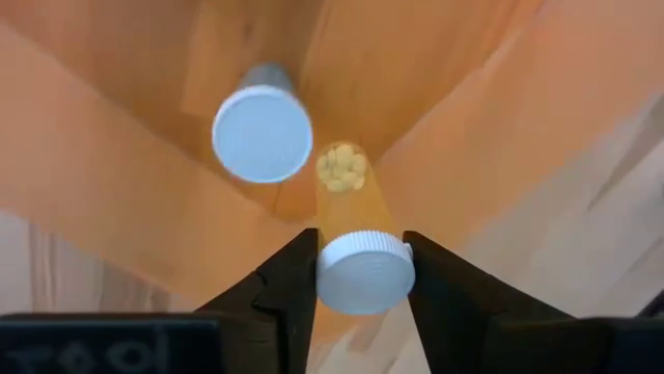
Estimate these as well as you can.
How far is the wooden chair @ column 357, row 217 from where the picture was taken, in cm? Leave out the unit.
Wooden chair not visible
